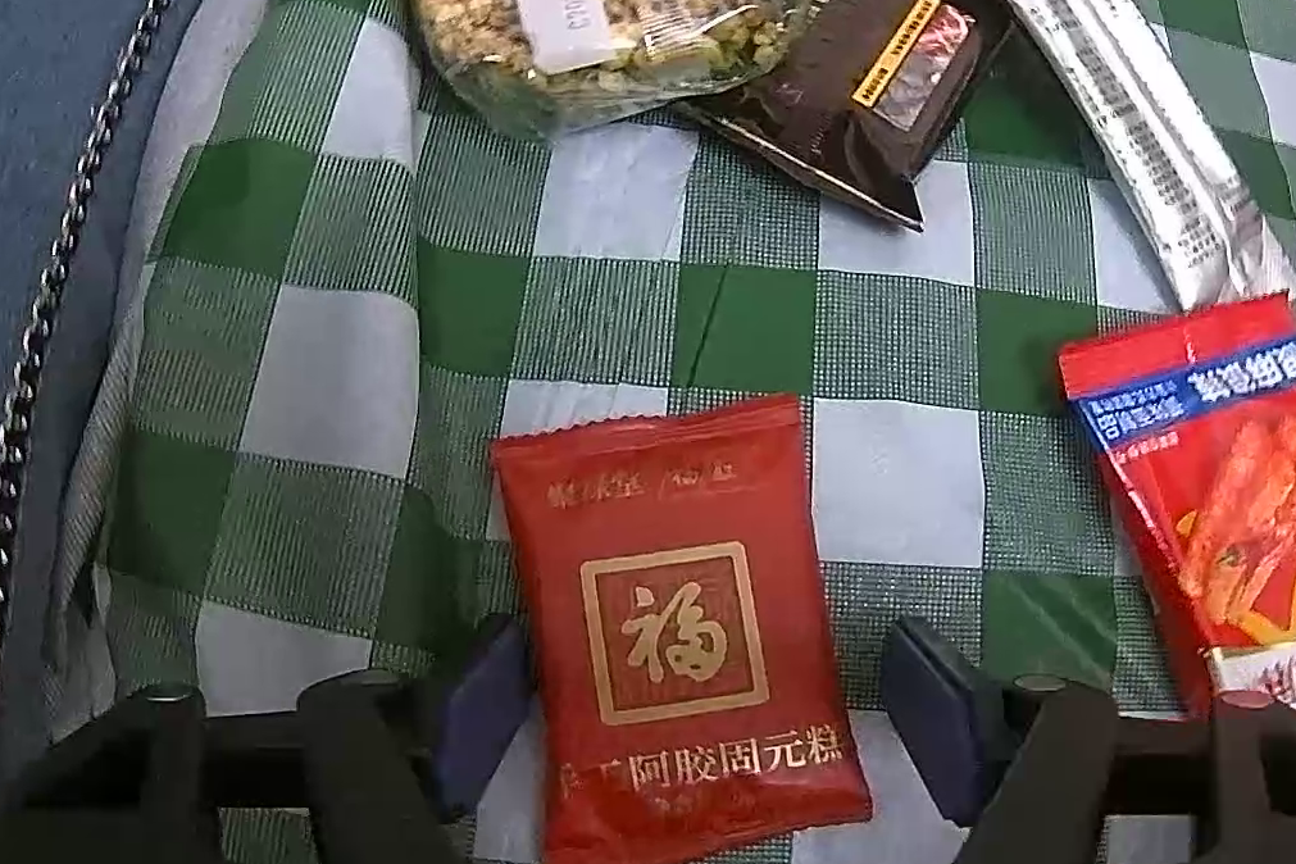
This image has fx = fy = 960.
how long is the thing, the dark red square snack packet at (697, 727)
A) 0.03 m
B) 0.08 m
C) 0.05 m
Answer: B)
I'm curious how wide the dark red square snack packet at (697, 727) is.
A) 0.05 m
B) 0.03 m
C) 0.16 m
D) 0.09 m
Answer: A)
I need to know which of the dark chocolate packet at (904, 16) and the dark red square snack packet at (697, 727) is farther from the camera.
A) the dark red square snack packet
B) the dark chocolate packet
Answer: B)
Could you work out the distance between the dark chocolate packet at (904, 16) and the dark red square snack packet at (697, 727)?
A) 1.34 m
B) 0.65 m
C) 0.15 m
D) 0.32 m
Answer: C)
